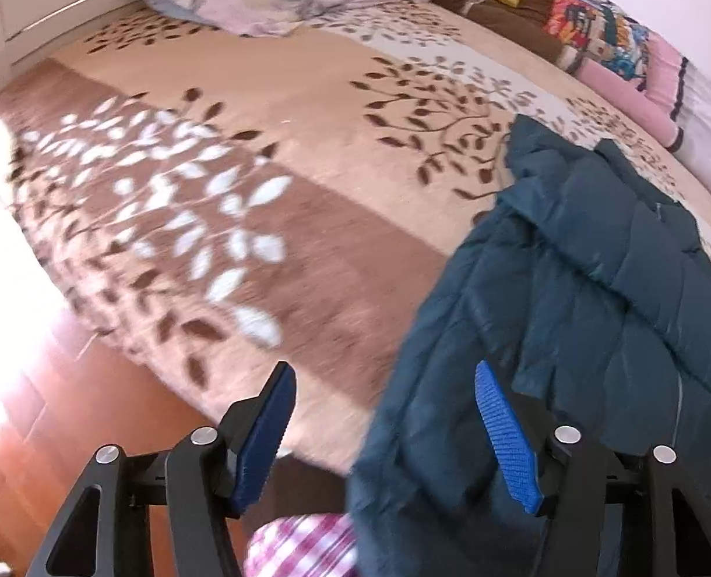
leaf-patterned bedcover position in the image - 274,111
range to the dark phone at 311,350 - No dark phone in this image
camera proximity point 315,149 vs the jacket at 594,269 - The jacket at 594,269
